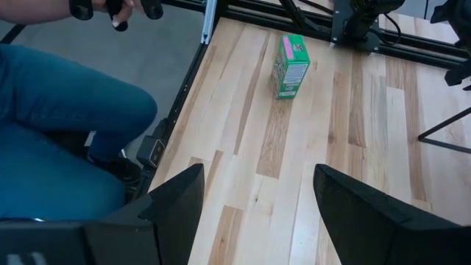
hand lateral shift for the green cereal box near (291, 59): 87 millimeters to the right.
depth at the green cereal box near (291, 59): 442 millimeters.
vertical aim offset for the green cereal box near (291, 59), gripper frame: 30 millimeters up.
